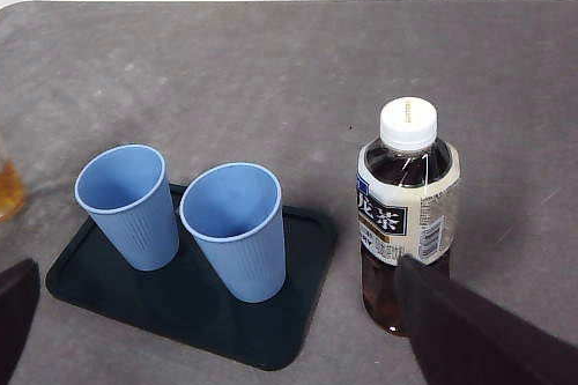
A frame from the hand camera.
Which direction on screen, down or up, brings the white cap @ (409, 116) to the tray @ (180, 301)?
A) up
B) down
B) down
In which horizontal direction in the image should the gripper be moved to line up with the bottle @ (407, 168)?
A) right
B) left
A) right
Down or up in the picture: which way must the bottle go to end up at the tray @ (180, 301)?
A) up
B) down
B) down
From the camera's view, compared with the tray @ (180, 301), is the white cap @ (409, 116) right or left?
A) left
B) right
B) right
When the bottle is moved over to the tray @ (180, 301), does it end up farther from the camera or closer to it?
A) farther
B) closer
A) farther
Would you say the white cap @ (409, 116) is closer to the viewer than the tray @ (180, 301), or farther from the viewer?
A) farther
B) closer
B) closer
